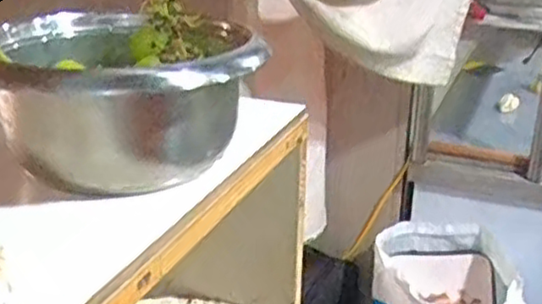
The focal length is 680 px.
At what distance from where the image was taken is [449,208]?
161.9 centimetres

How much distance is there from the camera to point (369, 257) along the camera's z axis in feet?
5.527

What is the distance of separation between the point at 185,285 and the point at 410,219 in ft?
3.468

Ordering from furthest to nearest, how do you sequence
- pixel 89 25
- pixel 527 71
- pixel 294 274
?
pixel 527 71, pixel 294 274, pixel 89 25

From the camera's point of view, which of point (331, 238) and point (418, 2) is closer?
point (418, 2)

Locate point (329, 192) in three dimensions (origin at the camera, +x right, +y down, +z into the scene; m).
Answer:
(0.143, 0.100, 1.676)

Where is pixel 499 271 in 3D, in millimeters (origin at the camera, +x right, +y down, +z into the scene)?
(532, 279, 1581)

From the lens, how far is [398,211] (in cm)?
166.7

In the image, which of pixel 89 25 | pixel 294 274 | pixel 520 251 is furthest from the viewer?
pixel 520 251

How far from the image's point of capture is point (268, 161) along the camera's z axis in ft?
1.758

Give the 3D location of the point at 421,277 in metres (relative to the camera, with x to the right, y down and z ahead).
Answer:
(0.350, 0.292, 1.580)

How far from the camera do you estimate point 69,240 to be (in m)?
0.367

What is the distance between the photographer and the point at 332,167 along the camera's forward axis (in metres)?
1.663

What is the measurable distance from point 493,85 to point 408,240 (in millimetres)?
708

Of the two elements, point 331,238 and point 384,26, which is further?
point 331,238

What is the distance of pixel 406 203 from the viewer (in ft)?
5.452

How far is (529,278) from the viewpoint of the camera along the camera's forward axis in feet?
5.108

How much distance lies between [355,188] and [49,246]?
1.354 m

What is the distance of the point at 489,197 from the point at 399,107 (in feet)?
0.962

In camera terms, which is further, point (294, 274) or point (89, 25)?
point (294, 274)

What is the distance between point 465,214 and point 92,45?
1.261m

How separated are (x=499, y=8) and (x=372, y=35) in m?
0.376

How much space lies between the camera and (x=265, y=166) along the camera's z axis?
1.745ft
